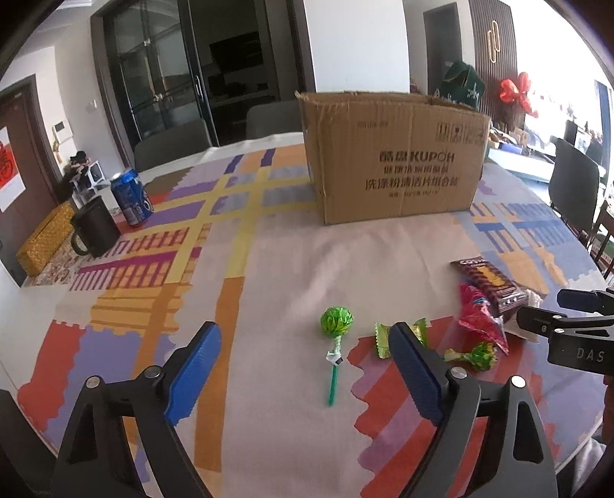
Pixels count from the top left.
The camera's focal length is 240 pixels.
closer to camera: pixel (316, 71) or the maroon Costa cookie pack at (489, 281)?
the maroon Costa cookie pack at (489, 281)
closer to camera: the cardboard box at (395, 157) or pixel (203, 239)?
the cardboard box at (395, 157)
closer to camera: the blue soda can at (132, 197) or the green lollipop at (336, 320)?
the green lollipop
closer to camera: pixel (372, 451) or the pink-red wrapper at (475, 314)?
pixel (372, 451)
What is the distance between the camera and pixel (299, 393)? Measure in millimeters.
approx. 148 millimeters
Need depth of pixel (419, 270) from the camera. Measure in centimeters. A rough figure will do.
approx. 22 centimeters
